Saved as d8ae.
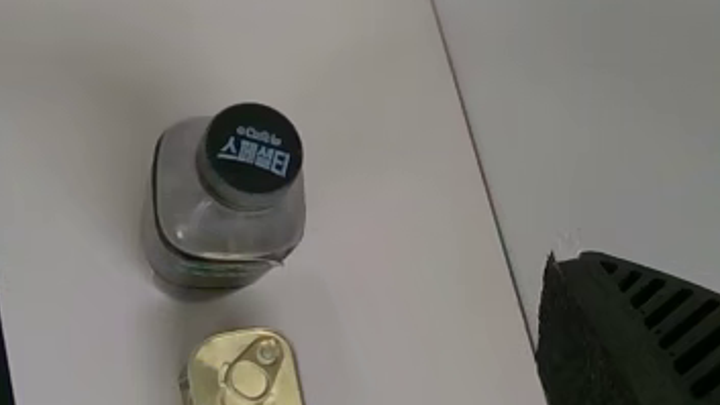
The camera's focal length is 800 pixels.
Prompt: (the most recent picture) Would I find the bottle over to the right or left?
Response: left

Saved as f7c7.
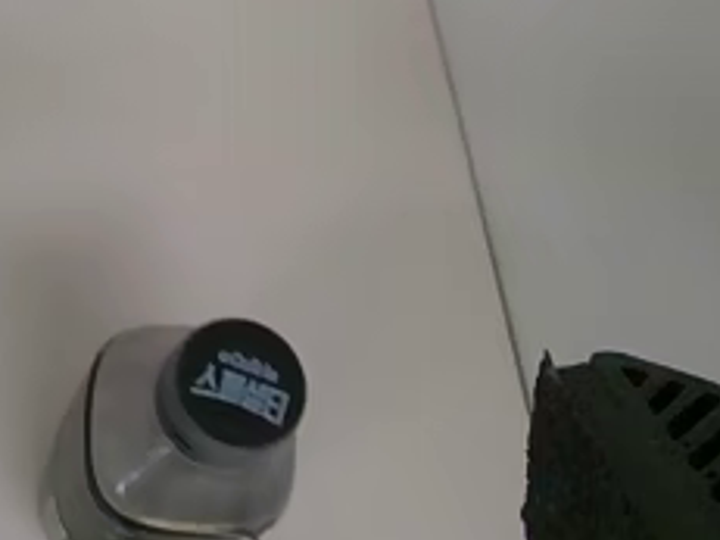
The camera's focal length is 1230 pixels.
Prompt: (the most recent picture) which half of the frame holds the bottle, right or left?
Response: left

